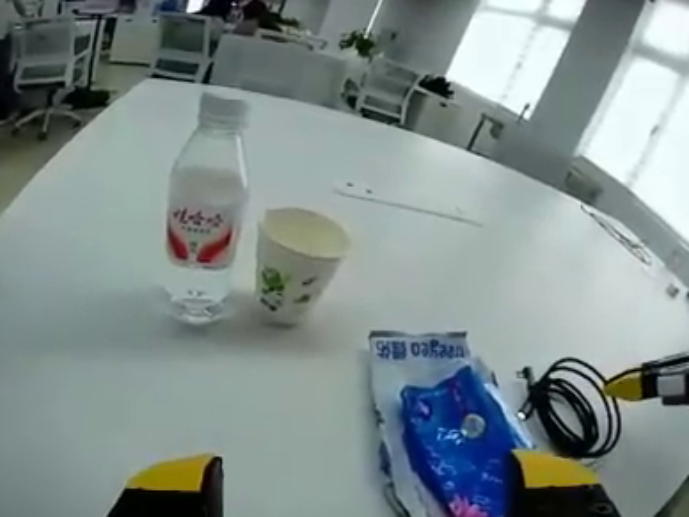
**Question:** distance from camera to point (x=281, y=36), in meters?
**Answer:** About 2.273 m from the camera.

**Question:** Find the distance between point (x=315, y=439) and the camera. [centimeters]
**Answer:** Its depth is about 23.2 cm.

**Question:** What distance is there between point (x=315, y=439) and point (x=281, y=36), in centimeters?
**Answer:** approx 268.0 cm

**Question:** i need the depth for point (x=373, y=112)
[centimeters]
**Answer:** It's about 329.8 cm away.

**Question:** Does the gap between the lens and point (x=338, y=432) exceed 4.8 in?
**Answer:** Yes.

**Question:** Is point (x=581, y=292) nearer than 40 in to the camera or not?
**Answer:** Yes.

